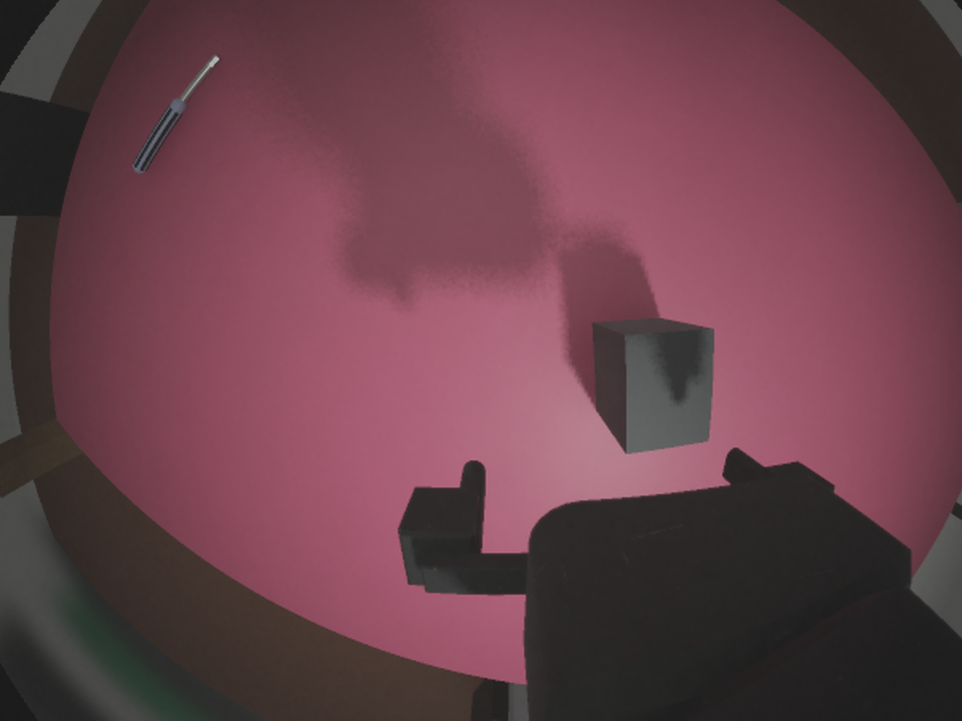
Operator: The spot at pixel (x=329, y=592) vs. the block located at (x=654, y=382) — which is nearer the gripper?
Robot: The block located at (x=654, y=382)
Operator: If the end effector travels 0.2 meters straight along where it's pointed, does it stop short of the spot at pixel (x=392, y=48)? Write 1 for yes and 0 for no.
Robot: 0
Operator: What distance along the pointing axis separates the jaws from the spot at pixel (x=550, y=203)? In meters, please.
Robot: 0.100 meters
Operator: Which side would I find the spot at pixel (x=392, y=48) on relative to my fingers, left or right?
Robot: Left
